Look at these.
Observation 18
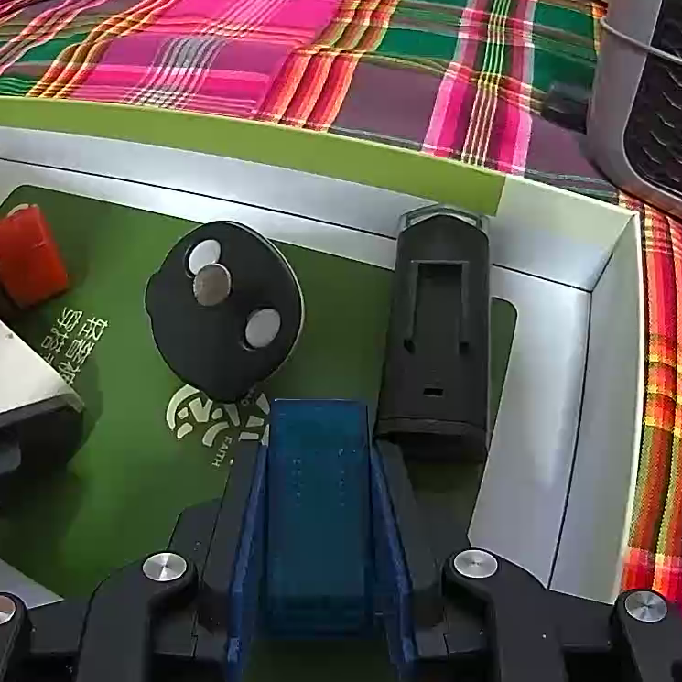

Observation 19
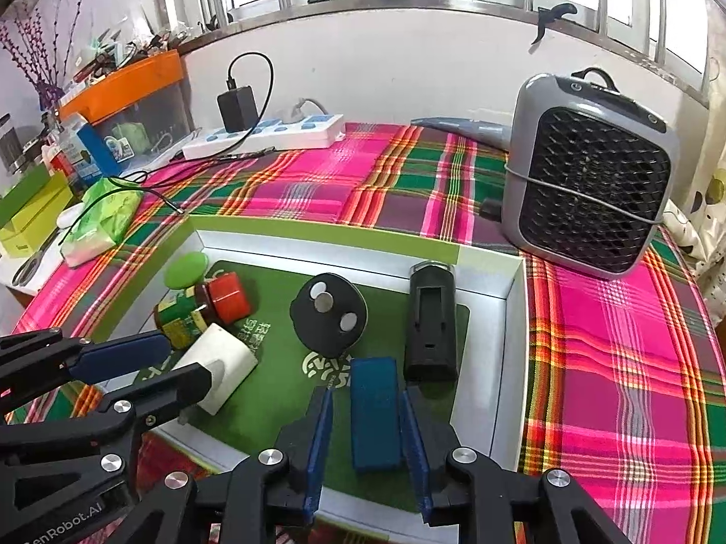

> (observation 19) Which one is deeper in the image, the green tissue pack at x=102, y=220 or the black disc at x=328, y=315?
green tissue pack
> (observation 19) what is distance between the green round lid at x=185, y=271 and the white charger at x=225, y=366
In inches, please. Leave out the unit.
2.9
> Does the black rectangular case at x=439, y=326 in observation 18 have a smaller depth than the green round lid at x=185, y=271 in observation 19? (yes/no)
yes
